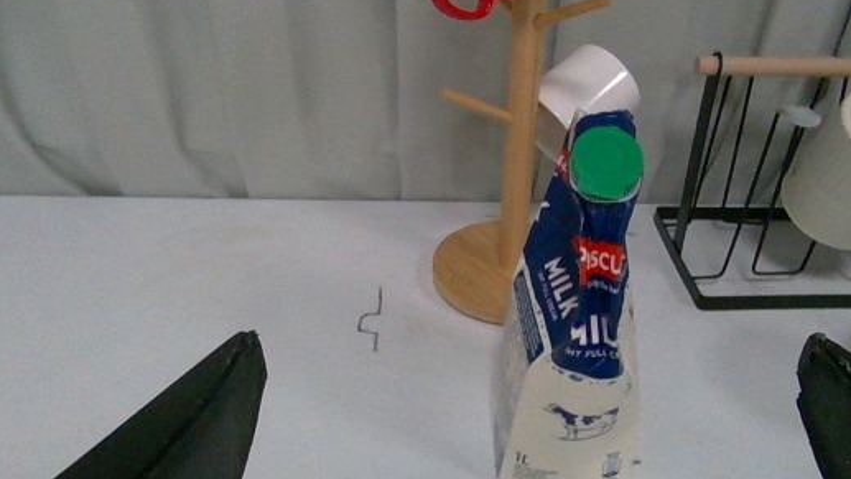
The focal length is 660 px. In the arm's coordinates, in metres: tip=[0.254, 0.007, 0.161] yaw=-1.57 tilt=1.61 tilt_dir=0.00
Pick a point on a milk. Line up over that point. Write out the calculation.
Milk: at (575, 323)
Spot straight below the gripper: below the image
Error right in the image ≈ 0.041 m
Error up in the image ≈ 0.125 m
Image right, in the arm's axes = (cos(yaw), sin(yaw)) = (cos(-1.57), sin(-1.57)) = (0.001, -1.000)
Image up, in the arm's axes = (-sin(yaw), cos(yaw)) = (1.000, 0.001)
Move = error right · image right + error up · image up = 0.041 · (0.001, -1.000) + 0.125 · (1.000, 0.001) = (0.125, -0.041) m
Target = tip + move = (0.254, 0.007) + (0.125, -0.041) = (0.379, -0.034) m
Length of the move = √(0.125² + (-0.041)²) = 0.132 m
Lined up before the move (within 0.02 m)? 0.132 ≥ 0.02, so no
